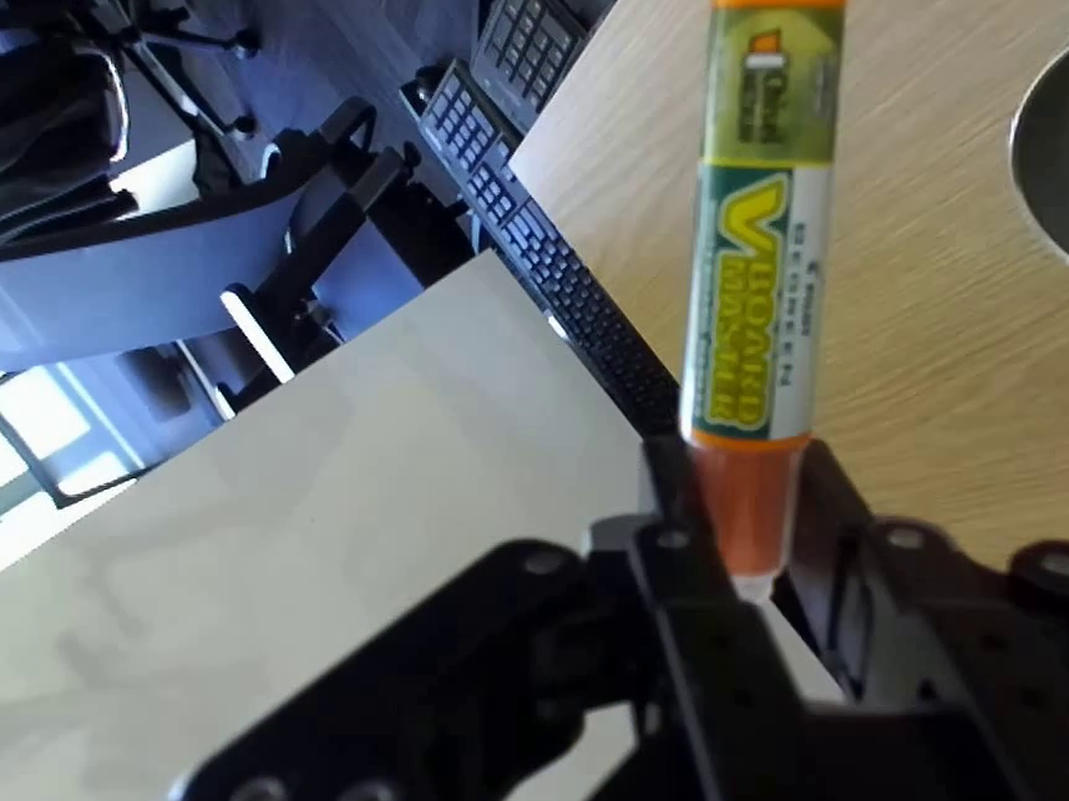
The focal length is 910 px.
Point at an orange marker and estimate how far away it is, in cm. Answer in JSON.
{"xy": [763, 237], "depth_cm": 14.2}
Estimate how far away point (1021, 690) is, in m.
0.090
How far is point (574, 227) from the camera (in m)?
0.673
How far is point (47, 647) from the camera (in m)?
0.694
